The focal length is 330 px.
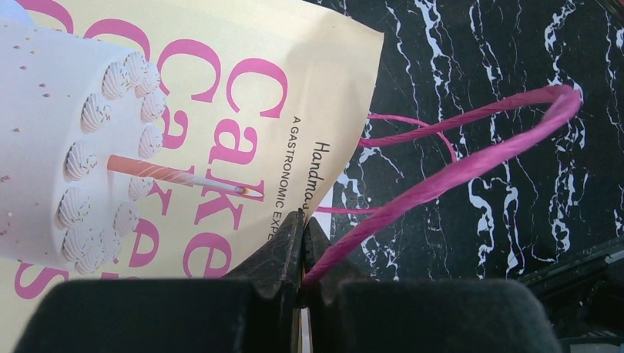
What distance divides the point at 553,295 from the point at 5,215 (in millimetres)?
509

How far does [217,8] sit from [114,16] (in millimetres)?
47

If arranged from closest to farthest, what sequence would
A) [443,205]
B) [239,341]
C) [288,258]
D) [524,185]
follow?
1. [239,341]
2. [288,258]
3. [443,205]
4. [524,185]

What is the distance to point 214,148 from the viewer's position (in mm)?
156

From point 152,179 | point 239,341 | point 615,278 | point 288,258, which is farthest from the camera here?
point 615,278

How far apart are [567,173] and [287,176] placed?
0.40m

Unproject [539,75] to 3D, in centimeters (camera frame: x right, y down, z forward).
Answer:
(25.8, -11.5, 37.7)

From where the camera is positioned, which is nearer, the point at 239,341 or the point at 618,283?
the point at 239,341

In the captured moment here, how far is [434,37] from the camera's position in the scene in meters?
0.34

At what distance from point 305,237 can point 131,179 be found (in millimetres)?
87

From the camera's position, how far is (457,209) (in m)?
0.36

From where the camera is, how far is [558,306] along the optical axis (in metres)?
0.40

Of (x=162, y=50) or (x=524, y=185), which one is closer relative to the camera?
(x=162, y=50)

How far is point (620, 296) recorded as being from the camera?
383mm

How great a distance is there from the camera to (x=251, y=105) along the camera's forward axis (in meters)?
0.16

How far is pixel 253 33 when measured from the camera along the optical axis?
0.17 metres

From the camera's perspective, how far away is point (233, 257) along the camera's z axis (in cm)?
15.6

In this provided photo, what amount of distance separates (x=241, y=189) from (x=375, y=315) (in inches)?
5.06

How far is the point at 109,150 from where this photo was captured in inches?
5.44

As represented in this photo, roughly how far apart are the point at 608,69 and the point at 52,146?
1.793 feet

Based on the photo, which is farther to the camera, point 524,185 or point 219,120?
point 524,185

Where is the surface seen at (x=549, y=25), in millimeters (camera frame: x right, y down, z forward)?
(268, -171, 376)

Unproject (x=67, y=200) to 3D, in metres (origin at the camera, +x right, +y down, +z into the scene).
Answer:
(-0.096, 0.010, 0.128)
